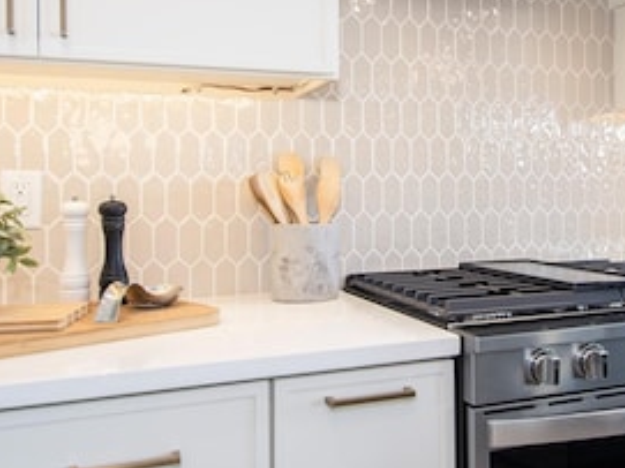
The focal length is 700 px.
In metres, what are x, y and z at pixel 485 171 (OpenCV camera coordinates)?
(0.50, -0.18, 1.94)

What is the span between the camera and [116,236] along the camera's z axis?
5.18 feet

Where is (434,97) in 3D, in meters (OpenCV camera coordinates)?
(0.34, -0.38, 1.89)

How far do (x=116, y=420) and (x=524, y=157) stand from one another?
1.35 meters

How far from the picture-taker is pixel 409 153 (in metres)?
1.87

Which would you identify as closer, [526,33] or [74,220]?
[74,220]

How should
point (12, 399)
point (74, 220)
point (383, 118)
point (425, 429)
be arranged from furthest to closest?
point (383, 118) → point (74, 220) → point (425, 429) → point (12, 399)

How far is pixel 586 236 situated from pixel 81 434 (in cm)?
152

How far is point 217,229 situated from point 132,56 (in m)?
0.53

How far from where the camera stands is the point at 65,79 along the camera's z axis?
1546 millimetres

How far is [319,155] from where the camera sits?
1.80 meters

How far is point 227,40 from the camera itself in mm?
1385

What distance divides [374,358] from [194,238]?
0.68 meters

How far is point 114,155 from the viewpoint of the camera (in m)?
1.67

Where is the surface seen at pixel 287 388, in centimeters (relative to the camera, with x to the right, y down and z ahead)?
(-3, 25, 118)

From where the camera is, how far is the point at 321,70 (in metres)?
1.44

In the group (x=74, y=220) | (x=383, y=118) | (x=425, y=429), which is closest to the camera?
(x=425, y=429)

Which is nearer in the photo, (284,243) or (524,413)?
(524,413)

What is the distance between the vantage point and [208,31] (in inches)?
54.1

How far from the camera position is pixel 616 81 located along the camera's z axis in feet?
6.63

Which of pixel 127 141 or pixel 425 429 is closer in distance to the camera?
pixel 425 429

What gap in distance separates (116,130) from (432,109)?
2.67 feet

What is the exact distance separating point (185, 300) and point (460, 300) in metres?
0.65
